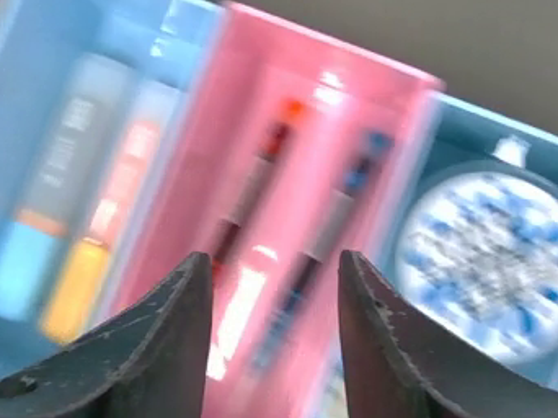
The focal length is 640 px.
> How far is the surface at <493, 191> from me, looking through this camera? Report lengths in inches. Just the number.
8.0
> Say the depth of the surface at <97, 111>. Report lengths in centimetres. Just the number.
28.1
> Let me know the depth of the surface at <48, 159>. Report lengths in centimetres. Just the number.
28.0
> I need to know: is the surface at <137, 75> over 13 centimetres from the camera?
yes
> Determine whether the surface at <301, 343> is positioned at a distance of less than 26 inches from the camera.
yes
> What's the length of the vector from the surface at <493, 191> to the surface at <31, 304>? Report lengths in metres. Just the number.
0.196
